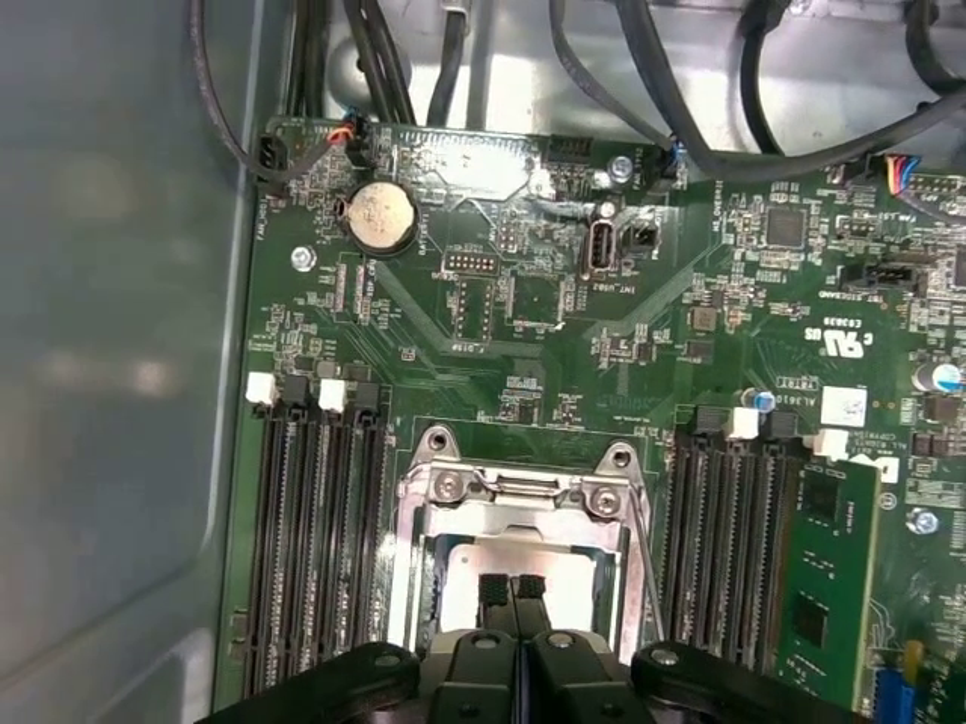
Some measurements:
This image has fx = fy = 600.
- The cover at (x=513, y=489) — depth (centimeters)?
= 17.6
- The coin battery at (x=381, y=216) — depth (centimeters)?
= 17.7
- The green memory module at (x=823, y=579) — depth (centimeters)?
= 15.9
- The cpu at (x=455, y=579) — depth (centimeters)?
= 17.4
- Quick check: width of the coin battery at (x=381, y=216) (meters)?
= 0.021
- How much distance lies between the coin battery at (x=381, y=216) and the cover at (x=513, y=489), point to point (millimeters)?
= 90
